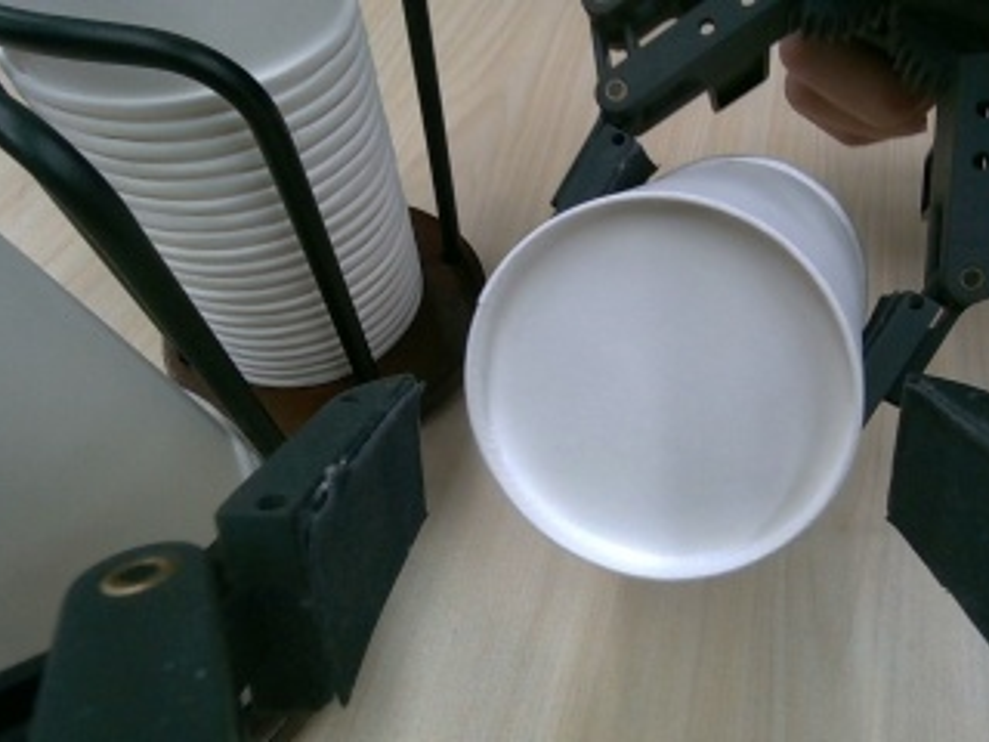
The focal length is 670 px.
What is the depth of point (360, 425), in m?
0.079
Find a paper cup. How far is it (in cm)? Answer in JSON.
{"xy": [662, 347], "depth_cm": 9.9}
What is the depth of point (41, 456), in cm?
9.5
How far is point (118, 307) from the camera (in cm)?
23.8
